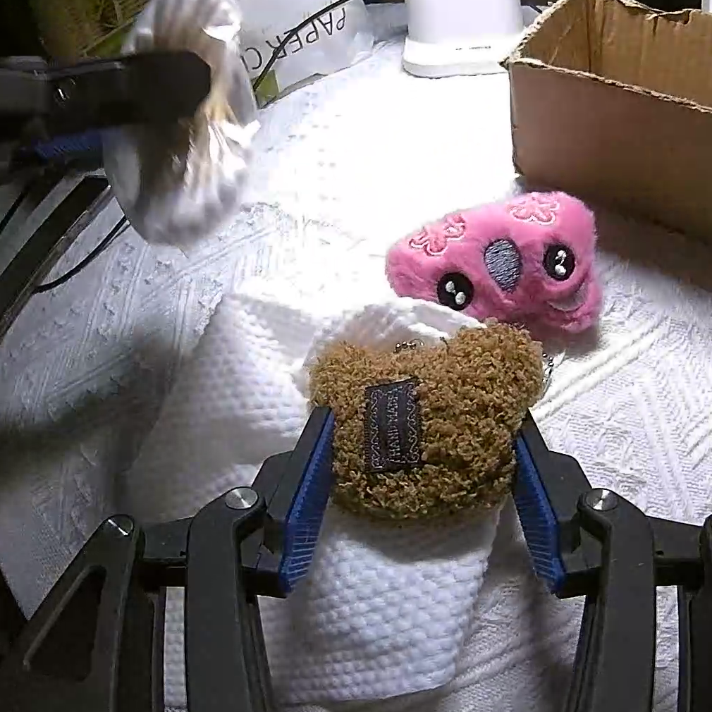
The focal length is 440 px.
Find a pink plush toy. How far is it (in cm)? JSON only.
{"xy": [517, 259], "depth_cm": 13.9}
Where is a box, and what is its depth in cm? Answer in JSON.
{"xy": [678, 119], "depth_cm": 12.2}
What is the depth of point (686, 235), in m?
0.164
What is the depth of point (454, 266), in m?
0.140
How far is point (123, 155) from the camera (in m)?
0.087
